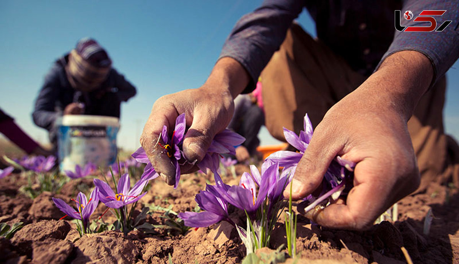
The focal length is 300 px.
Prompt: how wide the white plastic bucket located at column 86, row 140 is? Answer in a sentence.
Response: The width across the white plastic bucket located at column 86, row 140 works out to 28.0 cm.

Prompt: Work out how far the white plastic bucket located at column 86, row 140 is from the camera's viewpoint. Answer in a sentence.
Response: The white plastic bucket located at column 86, row 140 appears at a camera distance of 136.7 cm.

